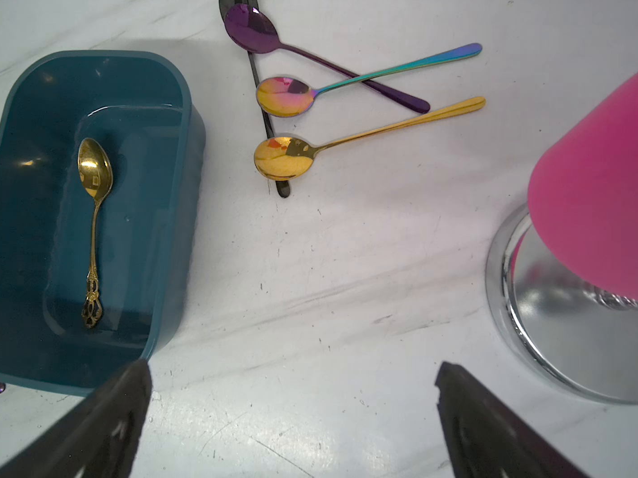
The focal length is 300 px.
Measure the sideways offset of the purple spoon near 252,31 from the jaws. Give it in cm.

Roughly 4.1 cm to the left.

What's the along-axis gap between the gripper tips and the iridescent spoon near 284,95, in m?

0.227 m forward.

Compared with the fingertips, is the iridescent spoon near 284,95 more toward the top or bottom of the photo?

The iridescent spoon near 284,95 is closer to the top edge than the fingertips.

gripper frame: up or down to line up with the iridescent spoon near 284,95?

The gripper should go up.

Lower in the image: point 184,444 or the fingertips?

Point 184,444 is lower in the image.

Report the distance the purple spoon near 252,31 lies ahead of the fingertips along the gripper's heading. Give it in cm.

Approximately 26.8 cm.

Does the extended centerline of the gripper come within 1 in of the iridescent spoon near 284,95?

Nope.

